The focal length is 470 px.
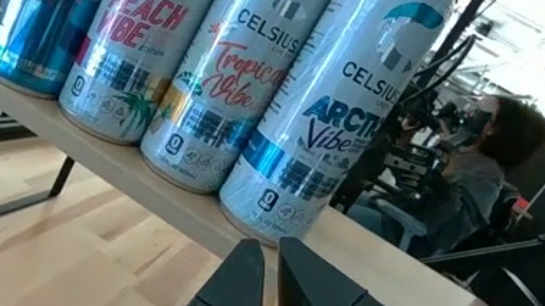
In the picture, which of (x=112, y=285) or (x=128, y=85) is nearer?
(x=128, y=85)

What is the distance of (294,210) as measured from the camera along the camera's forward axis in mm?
255

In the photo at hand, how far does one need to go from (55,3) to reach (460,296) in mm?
353

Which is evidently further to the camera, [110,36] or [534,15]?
[534,15]

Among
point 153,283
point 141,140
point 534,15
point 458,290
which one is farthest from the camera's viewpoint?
point 534,15

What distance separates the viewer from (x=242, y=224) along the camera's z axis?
25.3 cm

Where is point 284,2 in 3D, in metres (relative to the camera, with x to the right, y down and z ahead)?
(0.005, -0.072, 0.231)

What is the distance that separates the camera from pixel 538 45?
16.574ft

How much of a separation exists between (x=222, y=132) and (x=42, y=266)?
0.220 m

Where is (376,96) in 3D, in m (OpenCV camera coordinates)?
(0.051, -0.028, 0.242)

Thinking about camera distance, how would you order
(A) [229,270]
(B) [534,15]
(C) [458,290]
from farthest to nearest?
1. (B) [534,15]
2. (C) [458,290]
3. (A) [229,270]

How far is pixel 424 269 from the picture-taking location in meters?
0.390

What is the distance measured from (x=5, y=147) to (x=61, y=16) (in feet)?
1.047

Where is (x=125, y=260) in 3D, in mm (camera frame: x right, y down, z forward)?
(-141, 103, 429)

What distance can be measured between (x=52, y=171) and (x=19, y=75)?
11.35 inches

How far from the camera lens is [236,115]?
0.803 ft

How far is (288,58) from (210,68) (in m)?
0.041

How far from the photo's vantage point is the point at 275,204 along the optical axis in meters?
0.251

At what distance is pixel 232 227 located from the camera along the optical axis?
0.808ft

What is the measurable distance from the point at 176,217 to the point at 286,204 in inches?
2.34

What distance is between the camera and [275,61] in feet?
0.793

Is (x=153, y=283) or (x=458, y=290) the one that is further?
(x=153, y=283)

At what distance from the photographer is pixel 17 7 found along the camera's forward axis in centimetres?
24.5
